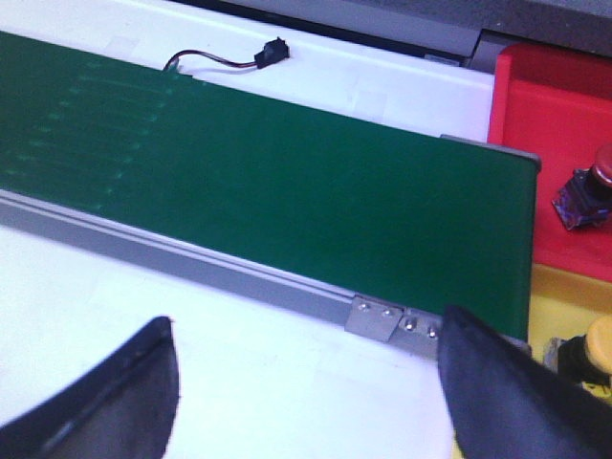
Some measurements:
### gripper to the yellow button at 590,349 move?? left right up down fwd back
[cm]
Right: 17.2 centimetres, then down: 10.6 centimetres, then forward: 14.8 centimetres.

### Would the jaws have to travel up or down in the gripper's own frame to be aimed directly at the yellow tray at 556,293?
Down.

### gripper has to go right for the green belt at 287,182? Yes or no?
No.

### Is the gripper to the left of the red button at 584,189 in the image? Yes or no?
Yes.

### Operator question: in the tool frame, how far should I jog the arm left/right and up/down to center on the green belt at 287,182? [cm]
Left: 1.7 centimetres, then down: 2.6 centimetres.

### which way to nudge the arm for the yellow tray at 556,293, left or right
Right.

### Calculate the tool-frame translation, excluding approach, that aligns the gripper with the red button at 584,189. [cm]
Right: 22.4 centimetres, then down: 4.3 centimetres.

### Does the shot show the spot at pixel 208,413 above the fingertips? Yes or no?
No.

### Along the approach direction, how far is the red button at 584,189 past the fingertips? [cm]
27.4 centimetres.

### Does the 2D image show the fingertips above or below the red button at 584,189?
Below.

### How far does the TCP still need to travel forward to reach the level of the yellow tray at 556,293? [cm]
23.4 centimetres.

